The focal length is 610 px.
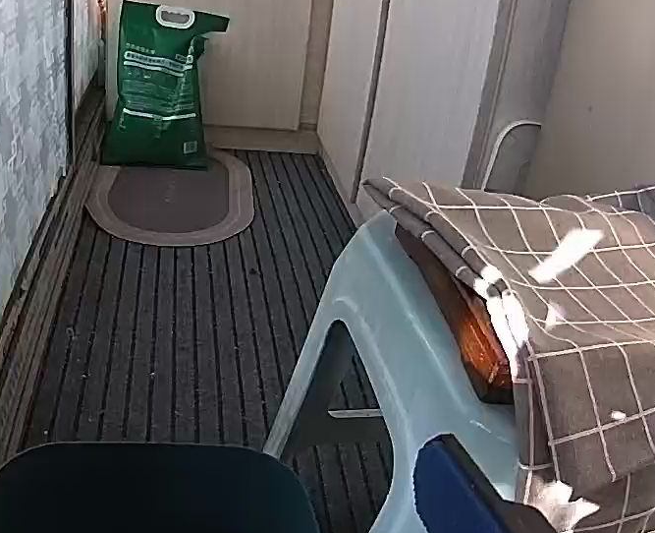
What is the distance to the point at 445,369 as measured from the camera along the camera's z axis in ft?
1.04

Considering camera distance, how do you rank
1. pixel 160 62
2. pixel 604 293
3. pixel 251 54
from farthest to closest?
pixel 251 54, pixel 160 62, pixel 604 293

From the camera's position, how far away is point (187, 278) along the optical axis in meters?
1.08

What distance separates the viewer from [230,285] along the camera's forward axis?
3.580ft

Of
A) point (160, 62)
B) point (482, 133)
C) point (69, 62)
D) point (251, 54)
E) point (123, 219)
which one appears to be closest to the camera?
point (482, 133)

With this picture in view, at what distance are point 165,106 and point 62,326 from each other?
71.1cm

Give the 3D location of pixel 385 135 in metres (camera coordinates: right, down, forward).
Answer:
(0.117, -0.248, 1.142)

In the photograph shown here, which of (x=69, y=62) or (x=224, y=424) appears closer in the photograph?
(x=224, y=424)

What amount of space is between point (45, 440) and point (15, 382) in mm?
88

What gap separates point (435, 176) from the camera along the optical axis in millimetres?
917

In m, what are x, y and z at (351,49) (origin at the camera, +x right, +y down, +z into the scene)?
(0.072, -0.497, 1.345)

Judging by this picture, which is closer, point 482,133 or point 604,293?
point 604,293

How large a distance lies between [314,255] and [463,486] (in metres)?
1.14

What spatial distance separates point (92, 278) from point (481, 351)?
879mm

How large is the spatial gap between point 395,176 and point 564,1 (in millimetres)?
476

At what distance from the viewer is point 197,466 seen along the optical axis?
42.0 centimetres

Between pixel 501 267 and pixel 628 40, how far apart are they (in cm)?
37.7

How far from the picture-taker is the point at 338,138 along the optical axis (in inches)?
56.71

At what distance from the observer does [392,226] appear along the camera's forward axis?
1.456ft

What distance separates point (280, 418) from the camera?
564 millimetres

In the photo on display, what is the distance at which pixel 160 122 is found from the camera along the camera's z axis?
4.629ft

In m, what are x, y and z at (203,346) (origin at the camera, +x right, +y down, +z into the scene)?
(-0.195, 0.128, 0.940)

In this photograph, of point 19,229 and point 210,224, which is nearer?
point 19,229
